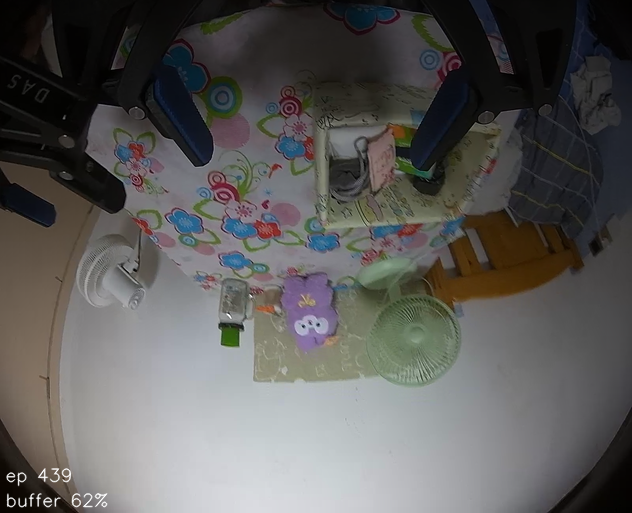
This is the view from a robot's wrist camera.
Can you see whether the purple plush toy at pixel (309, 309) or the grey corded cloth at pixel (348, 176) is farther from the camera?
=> The purple plush toy is further away.
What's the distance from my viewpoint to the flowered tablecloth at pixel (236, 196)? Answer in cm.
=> I'd say 38.1 centimeters.
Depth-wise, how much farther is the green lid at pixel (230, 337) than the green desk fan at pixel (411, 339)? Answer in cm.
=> Just about 12.7 centimeters.
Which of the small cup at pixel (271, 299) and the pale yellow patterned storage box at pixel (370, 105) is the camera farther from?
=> The small cup is further.
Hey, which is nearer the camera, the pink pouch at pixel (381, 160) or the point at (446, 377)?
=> That would be the pink pouch at pixel (381, 160).
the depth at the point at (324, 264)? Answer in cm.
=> It's roughly 60.0 centimeters from the lens.
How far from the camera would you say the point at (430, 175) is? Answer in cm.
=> Close to 26.3 centimeters.
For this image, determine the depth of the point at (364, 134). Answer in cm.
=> It's roughly 24.1 centimeters from the lens.
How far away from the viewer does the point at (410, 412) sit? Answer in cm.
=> About 52.1 centimeters from the camera.
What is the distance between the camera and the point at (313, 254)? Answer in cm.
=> Somewhere near 55.4 centimeters.
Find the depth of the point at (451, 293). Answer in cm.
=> Its depth is about 66.7 centimeters.
